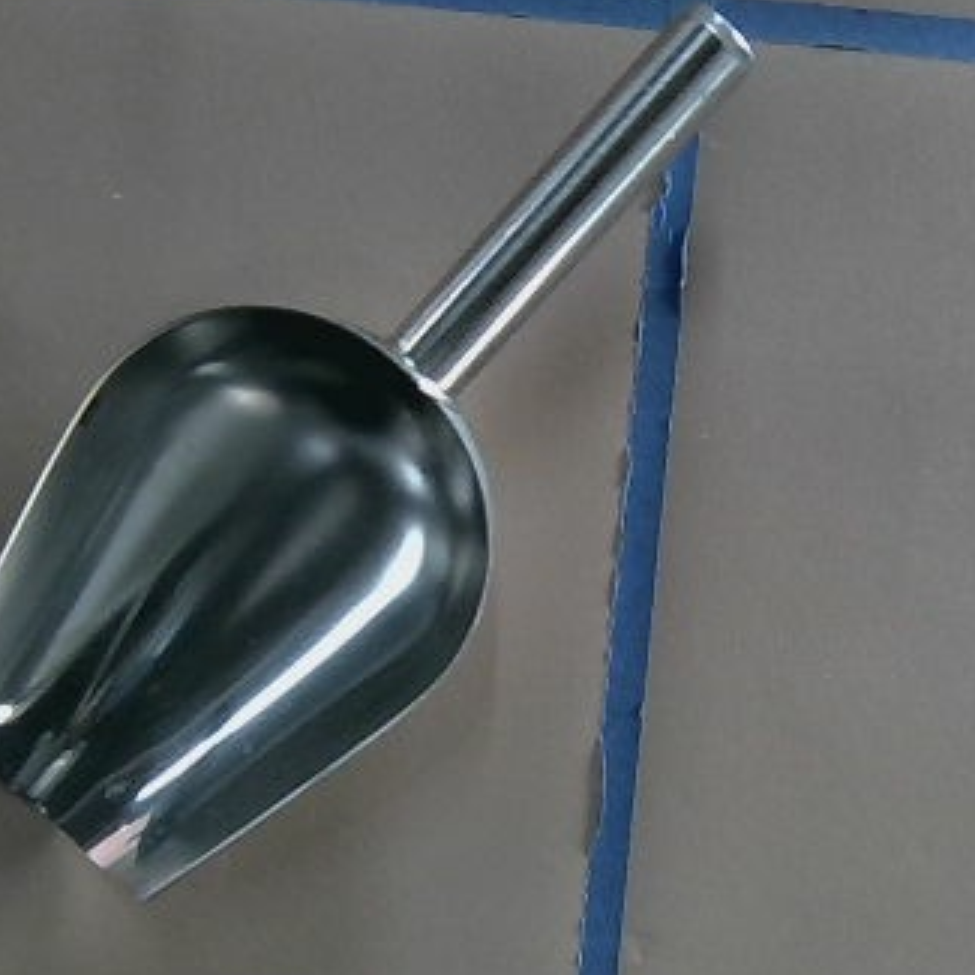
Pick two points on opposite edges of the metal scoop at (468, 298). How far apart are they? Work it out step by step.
Actual size: about 23.3 cm
Edges: (31, 804), (716, 13)
Apparent size = sqrt((716 - 31)^2 + (804 - 13)^2) = 1046 px
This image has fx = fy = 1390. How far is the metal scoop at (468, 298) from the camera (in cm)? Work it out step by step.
Depth = focal length * actual size / apparent size = 1390 * 23.3 / 1046 = 31.0 cm
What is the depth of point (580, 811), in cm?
34.5
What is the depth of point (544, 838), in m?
0.345
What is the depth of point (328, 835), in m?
0.345
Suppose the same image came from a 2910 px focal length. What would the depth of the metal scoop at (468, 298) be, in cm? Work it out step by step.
Depth = focal length * actual size / apparent size = 2910 * 23.3 / 1046 = 64.8 cm
